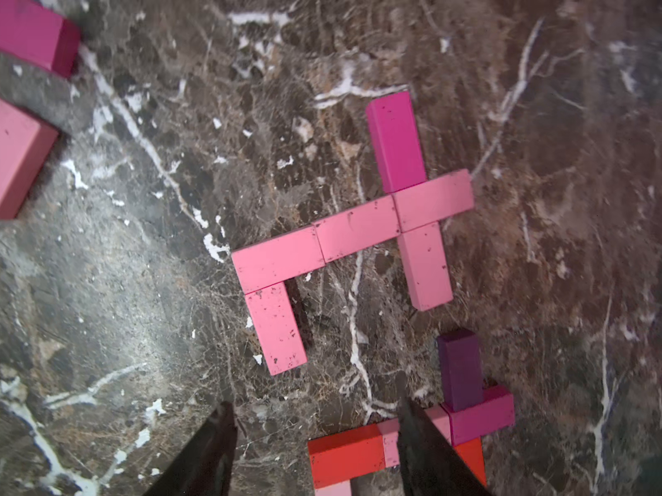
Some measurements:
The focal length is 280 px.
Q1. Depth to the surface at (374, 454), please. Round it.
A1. 23 centimetres.

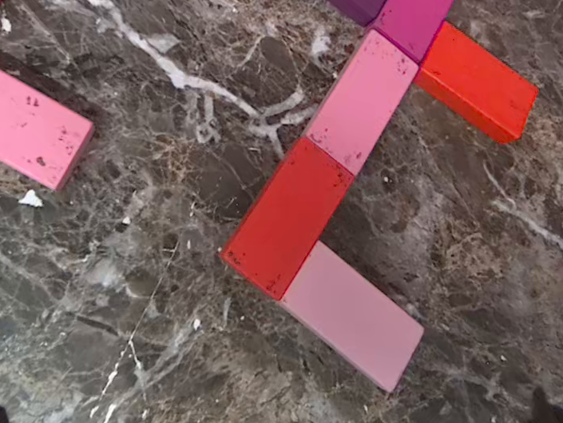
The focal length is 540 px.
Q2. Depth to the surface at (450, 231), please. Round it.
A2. 27 centimetres.

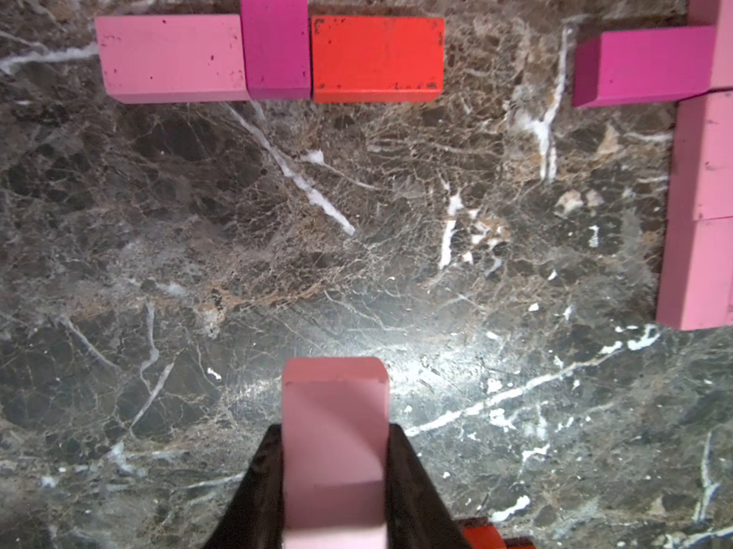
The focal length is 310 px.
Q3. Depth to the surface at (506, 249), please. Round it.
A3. 18 centimetres.

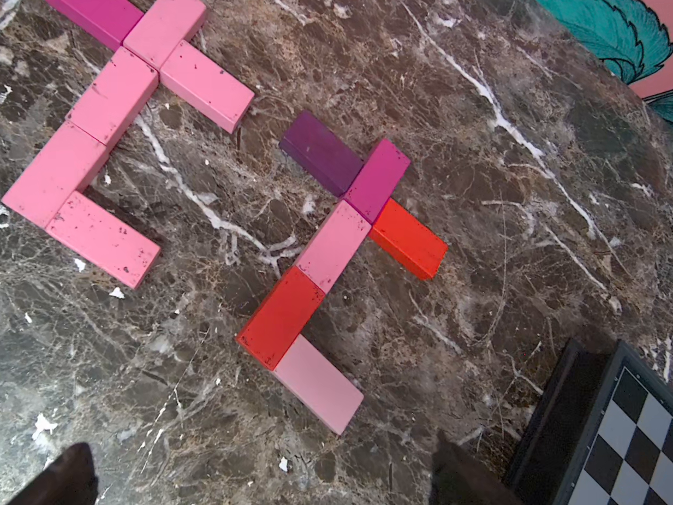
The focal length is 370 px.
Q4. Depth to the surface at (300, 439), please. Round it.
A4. 25 centimetres.

